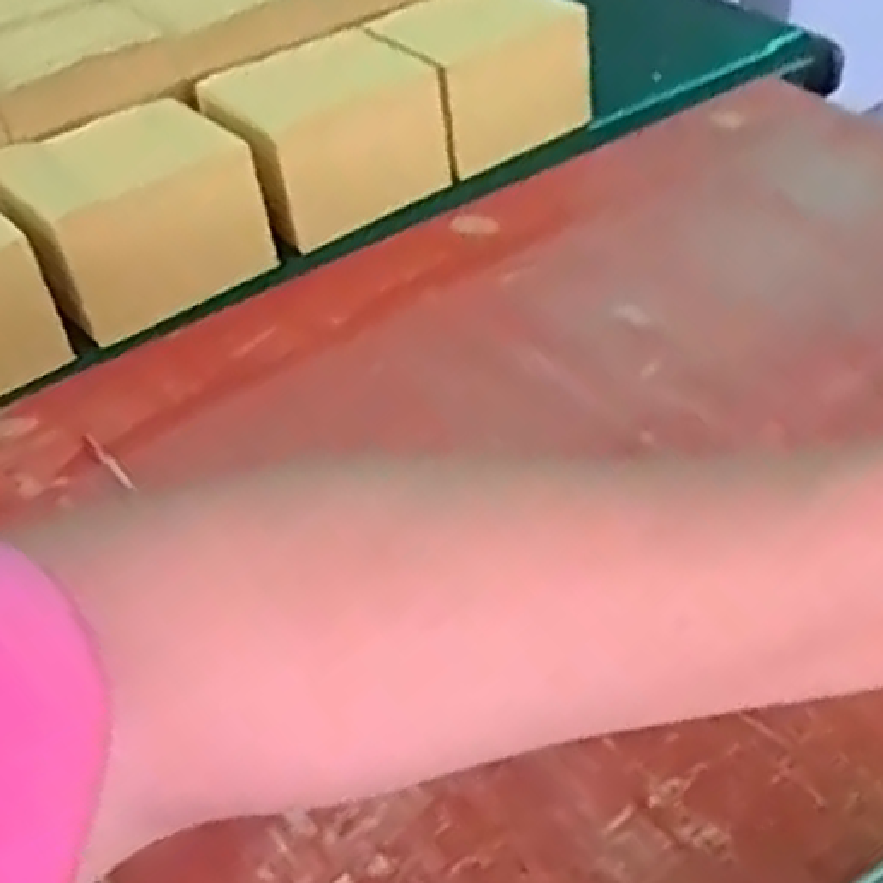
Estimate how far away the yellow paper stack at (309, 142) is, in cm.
103.3
